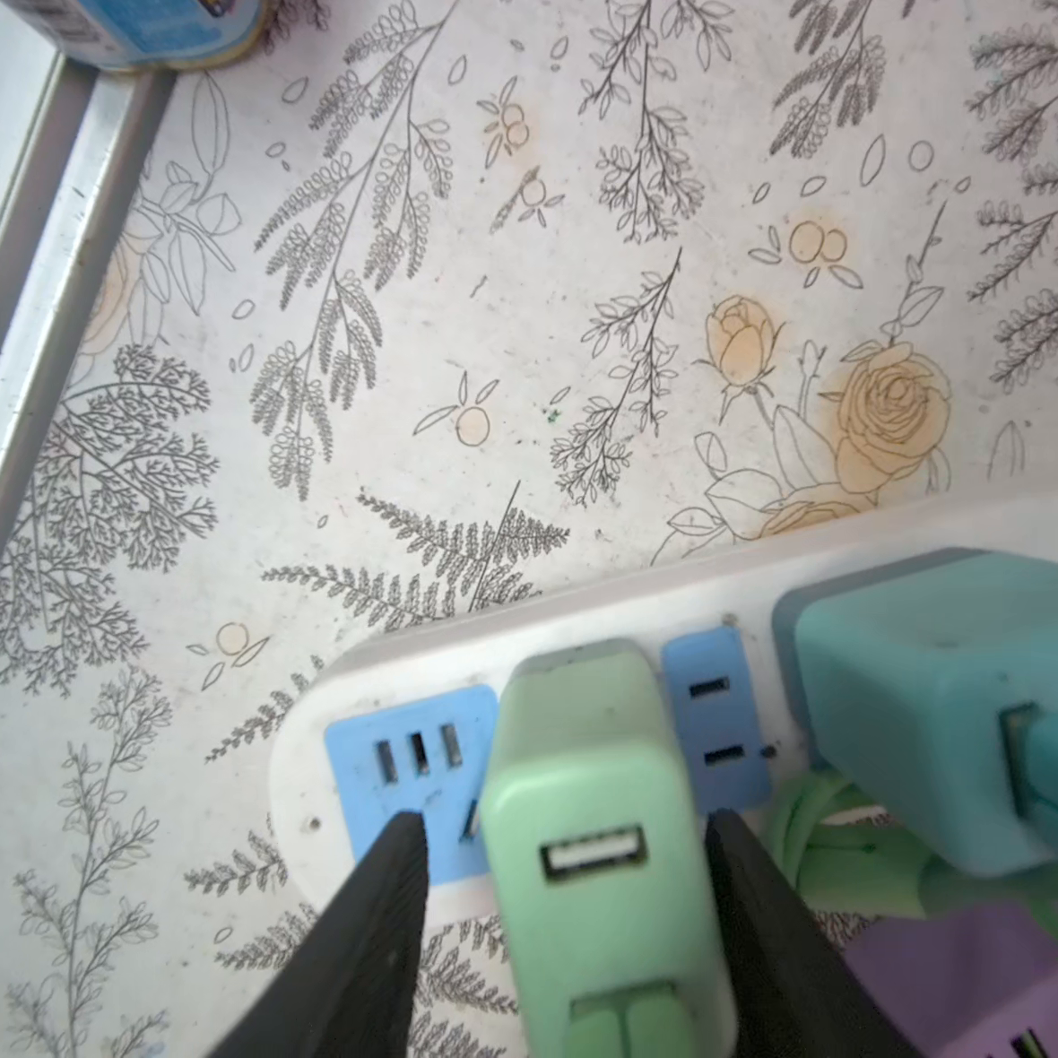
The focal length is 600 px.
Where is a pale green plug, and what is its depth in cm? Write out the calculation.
Position in the image: (597, 822)
Edge pixels: (494, 886), (702, 842)
Span in the image = √((702 − 494)² + (886 − 842)²) = 213 px
True span ≈ 2.5 cm
Distance from the camera = focal length × true span ÷ span in the image = 600 × 2.5 ÷ 213 = 7.0 cm
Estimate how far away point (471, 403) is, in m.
0.142
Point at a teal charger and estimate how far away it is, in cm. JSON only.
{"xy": [998, 708], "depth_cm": 6.7}
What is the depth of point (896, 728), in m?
0.074
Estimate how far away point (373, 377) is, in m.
0.141
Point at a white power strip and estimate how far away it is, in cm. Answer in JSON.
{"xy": [736, 578], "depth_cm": 11.5}
